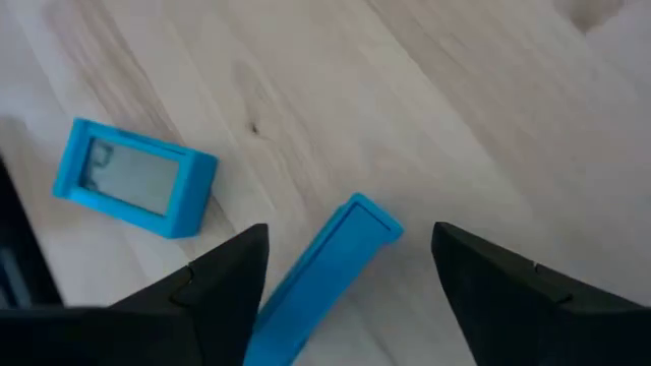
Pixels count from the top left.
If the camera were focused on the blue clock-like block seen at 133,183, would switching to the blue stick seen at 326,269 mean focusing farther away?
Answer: no
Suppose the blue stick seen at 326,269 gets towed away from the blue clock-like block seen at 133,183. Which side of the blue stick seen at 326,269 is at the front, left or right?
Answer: right
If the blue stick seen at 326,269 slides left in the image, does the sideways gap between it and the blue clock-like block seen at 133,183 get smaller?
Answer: yes
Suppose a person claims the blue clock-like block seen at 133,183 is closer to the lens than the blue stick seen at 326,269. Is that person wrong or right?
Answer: wrong
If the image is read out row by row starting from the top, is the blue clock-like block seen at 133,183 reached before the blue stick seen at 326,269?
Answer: yes
